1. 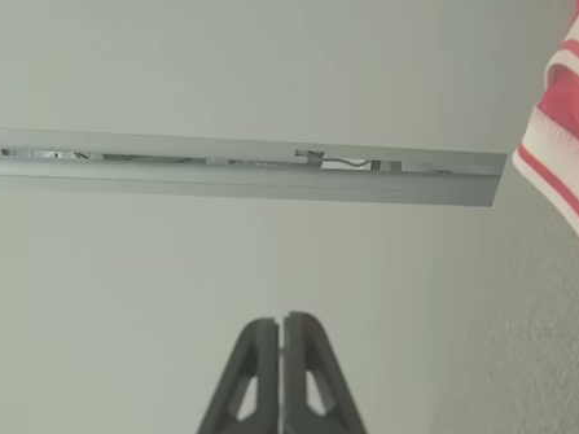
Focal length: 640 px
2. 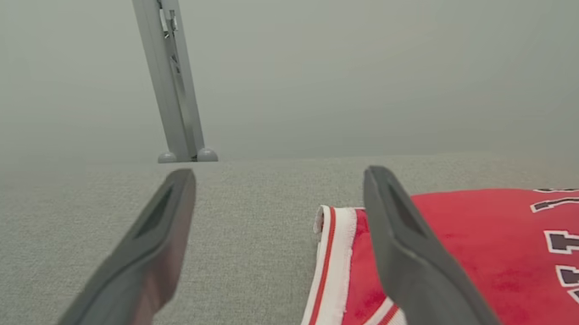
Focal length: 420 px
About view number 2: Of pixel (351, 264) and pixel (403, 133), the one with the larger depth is pixel (403, 133).
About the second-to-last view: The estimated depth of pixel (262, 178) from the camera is 80.8 cm.
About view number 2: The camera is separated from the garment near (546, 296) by 21.7 cm.
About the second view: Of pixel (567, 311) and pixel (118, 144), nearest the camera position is pixel (567, 311).
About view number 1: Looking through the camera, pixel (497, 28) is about 69.9 cm away.
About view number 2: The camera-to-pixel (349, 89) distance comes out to 73.1 cm.
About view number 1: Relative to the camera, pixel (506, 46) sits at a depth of 70.8 cm.
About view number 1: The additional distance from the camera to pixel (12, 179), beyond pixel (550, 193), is 57.9 cm.
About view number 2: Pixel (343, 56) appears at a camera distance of 70.2 cm.
